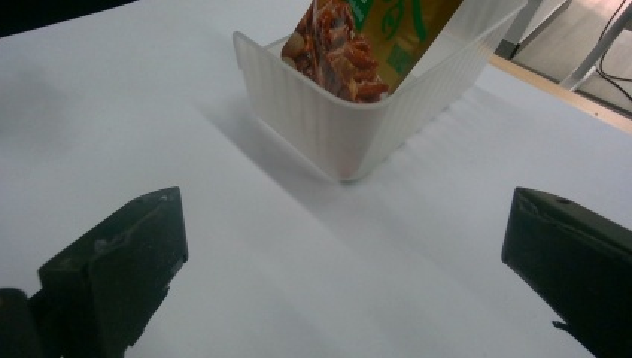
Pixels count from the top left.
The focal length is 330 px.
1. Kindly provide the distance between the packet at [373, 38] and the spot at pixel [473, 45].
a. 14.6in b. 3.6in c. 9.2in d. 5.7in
b
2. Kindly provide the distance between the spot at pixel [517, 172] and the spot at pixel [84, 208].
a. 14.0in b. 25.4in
a
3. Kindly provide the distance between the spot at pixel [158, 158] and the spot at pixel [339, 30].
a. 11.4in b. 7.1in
b
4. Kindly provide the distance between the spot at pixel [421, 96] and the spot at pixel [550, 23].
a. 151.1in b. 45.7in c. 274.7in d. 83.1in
d
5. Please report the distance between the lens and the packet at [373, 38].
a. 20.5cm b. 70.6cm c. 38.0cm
a
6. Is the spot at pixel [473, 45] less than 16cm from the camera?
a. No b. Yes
a
